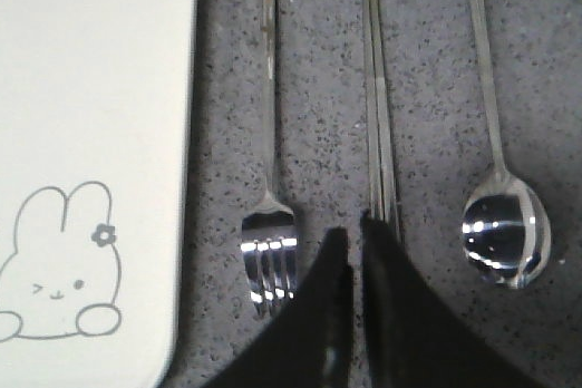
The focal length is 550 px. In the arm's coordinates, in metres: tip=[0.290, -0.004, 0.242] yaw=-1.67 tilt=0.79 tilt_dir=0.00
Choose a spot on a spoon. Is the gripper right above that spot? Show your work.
Spoon: at (505, 223)
Spot straight below the gripper: (393, 316)
Gap right in the image ≈ 0.051 m
Gap up in the image ≈ 0.035 m
Image right, in the arm's axes = (cos(yaw), sin(yaw)) = (cos(-1.67), sin(-1.67)) = (-0.099, -0.995)
Image up, in the arm's axes = (-sin(yaw), cos(yaw)) = (0.995, -0.099)
Move = gap right * image right + gap up * image up = 0.051 * (-0.099, -0.995) + 0.035 * (0.995, -0.099) = (0.030, -0.054) m
New position = tip + move = (0.290, -0.004) + (0.030, -0.054) = (0.320, -0.058) m
Distance to move = sqrt(0.030^2 + (-0.054)^2) = 0.062 m
Lined up (within 0.02 m)? 0.062 >= 0.02, so no
